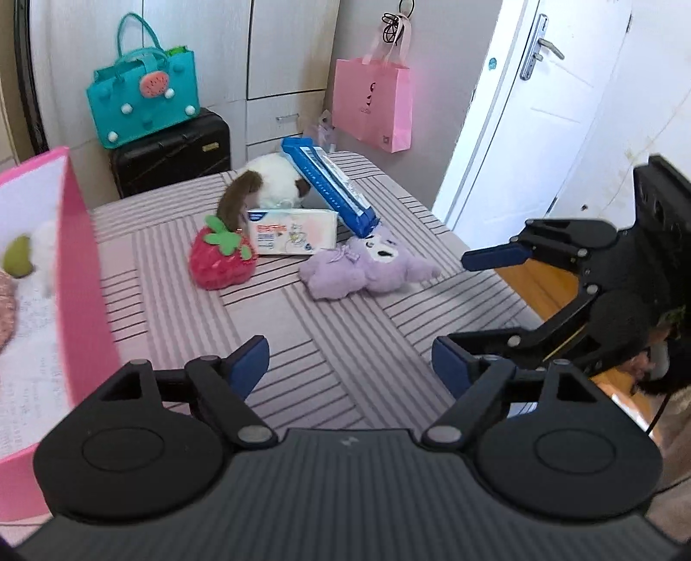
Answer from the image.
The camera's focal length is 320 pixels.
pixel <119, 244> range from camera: 11.0 inches
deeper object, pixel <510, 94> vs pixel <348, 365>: pixel <510, 94>
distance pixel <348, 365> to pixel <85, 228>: 10.9 inches
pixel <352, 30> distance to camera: 36.6 inches
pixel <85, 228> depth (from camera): 9.2 inches
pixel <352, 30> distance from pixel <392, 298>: 42.4 inches
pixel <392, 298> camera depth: 11.8 inches
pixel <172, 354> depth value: 8.6 inches
